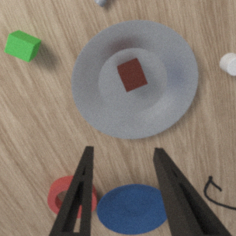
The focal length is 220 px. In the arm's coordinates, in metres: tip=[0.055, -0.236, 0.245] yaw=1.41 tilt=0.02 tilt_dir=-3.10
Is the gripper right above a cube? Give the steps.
Cube: at (132, 74)
Spot straight below the gripper: (108, 45)
Offset right in the image ≈ 0.039 m
Offset up in the image ≈ -0.039 m
Image right, in the arm's axes = (cos(yaw), sin(yaw)) = (cos(1.41), sin(1.41)) = (0.160, 0.987)
Image up, in the arm's axes = (-sin(yaw), cos(yaw)) = (-0.987, 0.160)
Move = offset right × image right + offset up × image up = 0.039 × (0.160, 0.987) + (-0.039) × (-0.987, 0.160) = (0.045, 0.032) m
Target = tip + move = (0.055, -0.236) + (0.045, 0.032) = (0.100, -0.204) m
Length of the move = √(0.045² + 0.032²) = 0.055 m
Lined up (within 0.02 m)? 0.055 ≥ 0.02, so no
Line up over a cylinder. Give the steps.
Cylinder: at (233, 64)
Spot straight below the gripper: (108, 45)
Offset right in the image ≈ 0.199 m
Offset up in the image ≈ -0.020 m
Image right, in the arm's axes = (cos(yaw), sin(yaw)) = (cos(1.41), sin(1.41)) = (0.160, 0.987)
Image up, in the arm's axes = (-sin(yaw), cos(yaw)) = (-0.987, 0.160)
Move = offset right × image right + offset up × image up = 0.199 × (0.160, 0.987) + (-0.020) × (-0.987, 0.160) = (0.052, 0.193) m
Target = tip + move = (0.055, -0.236) + (0.052, 0.193) = (0.107, -0.043) m
Length of the move = √(0.052² + 0.193²) = 0.200 m
Lined up before moving (within 0.02 m)? 0.200 ≥ 0.02, so no
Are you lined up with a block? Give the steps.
Block: at (22, 45)
Spot straight below the gripper: (108, 45)
Offset right in the image ≈ -0.125 m
Offset up in the image ≈ 0.003 m
Image right, in the arm's axes = (cos(yaw), sin(yaw)) = (cos(1.41), sin(1.41)) = (0.160, 0.987)
Image up, in the arm's axes = (-sin(yaw), cos(yaw)) = (-0.987, 0.160)
Move = offset right × image right + offset up × image up = -0.125 × (0.160, 0.987) + 0.003 × (-0.987, 0.160) = (-0.023, -0.123) m
Target = tip + move = (0.055, -0.236) + (-0.023, -0.123) = (0.032, -0.359) m
Length of the move = √((-0.023)² + (-0.123)²) = 0.125 m
Lined up (within 0.02 m)? 0.125 ≥ 0.02, so no
